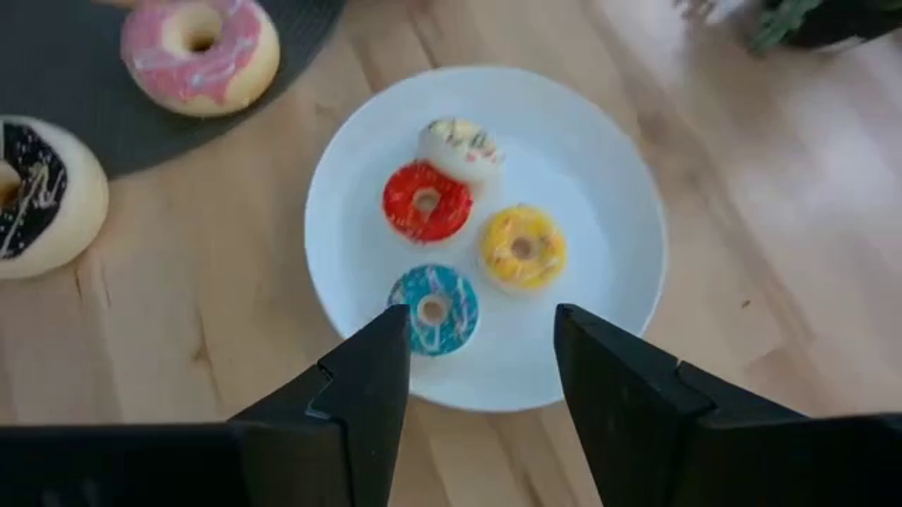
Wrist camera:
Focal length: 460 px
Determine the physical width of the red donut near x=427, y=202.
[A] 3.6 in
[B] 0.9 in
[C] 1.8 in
[C] 1.8 in
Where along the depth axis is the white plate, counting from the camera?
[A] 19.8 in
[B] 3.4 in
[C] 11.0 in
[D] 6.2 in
[C] 11.0 in
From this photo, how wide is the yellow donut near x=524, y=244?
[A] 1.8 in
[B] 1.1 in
[A] 1.8 in
